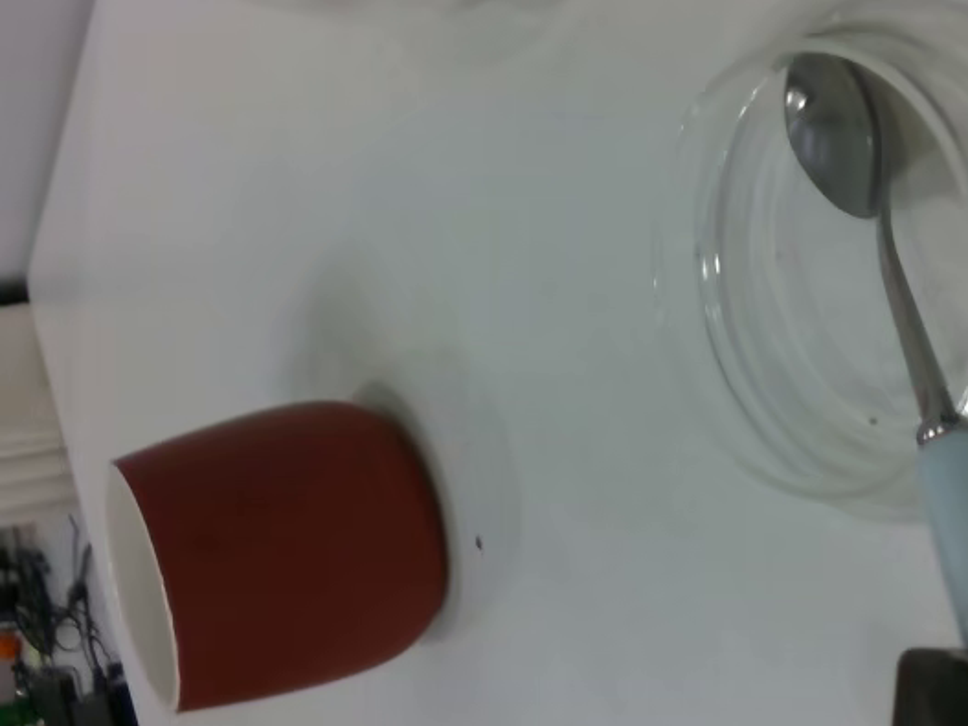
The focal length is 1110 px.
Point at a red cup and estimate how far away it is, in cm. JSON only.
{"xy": [280, 533], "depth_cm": 33.2}
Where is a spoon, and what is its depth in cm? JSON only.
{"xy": [838, 120], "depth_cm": 19.3}
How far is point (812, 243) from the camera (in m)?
0.207
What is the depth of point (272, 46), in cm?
40.4
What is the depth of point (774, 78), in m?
0.207
